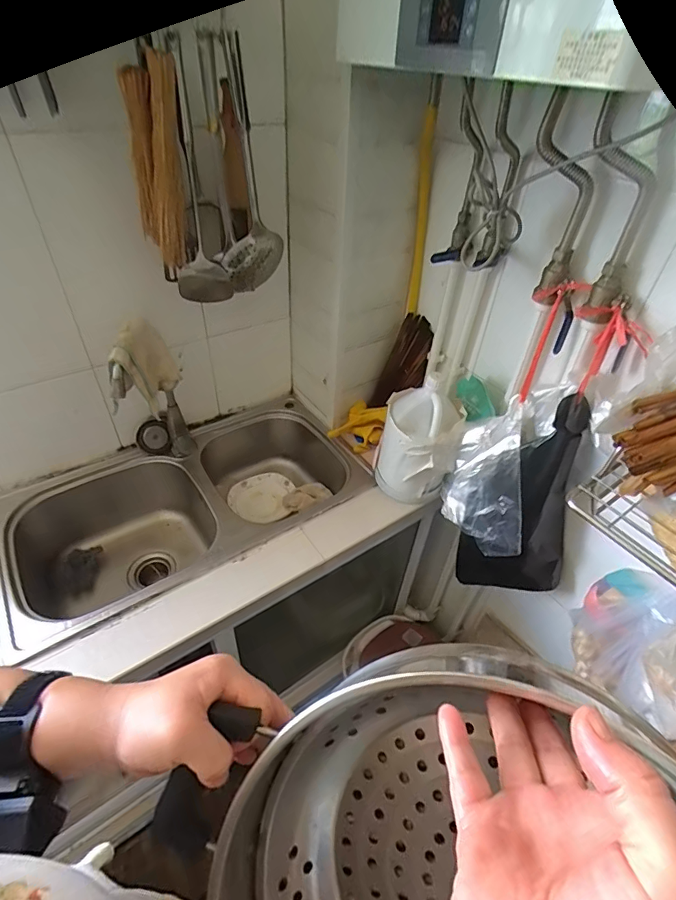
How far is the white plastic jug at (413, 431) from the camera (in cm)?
92.6
